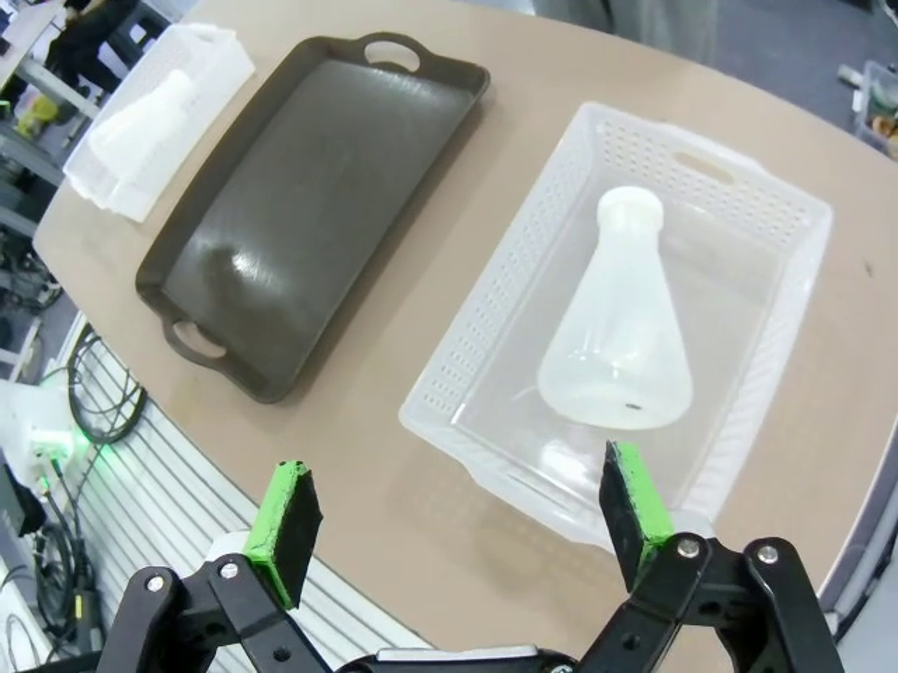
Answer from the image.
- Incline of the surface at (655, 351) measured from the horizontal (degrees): 13
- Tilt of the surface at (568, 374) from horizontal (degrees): 26
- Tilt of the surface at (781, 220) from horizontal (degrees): 83
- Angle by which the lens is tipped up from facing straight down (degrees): 22
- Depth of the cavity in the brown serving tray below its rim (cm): 2.4
